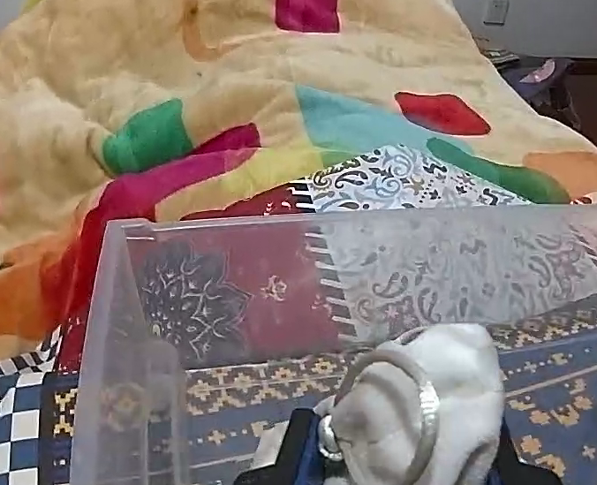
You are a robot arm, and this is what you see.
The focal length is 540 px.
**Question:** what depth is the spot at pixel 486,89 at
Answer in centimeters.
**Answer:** 63.1 centimeters

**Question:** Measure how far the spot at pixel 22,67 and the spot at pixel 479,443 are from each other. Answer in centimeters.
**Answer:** 67.9 centimeters

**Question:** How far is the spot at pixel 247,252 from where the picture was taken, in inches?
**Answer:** 7.7 inches

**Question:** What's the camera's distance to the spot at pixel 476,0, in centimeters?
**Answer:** 158.3 centimeters

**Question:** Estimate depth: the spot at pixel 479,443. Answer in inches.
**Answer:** 3.7 inches

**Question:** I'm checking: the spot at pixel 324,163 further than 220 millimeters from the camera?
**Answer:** Yes

